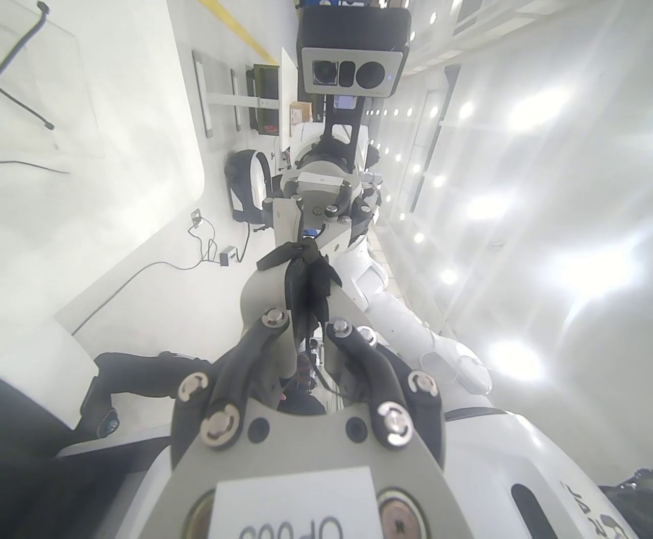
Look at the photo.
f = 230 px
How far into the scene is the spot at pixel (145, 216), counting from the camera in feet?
1.1 feet
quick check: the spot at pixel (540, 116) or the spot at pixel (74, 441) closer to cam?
the spot at pixel (74, 441)
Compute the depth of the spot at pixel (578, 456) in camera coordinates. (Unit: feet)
10.1 feet
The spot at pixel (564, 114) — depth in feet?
10.7 feet
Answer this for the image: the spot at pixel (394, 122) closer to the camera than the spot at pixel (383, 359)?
no
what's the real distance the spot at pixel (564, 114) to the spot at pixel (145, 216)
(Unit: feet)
17.4 feet
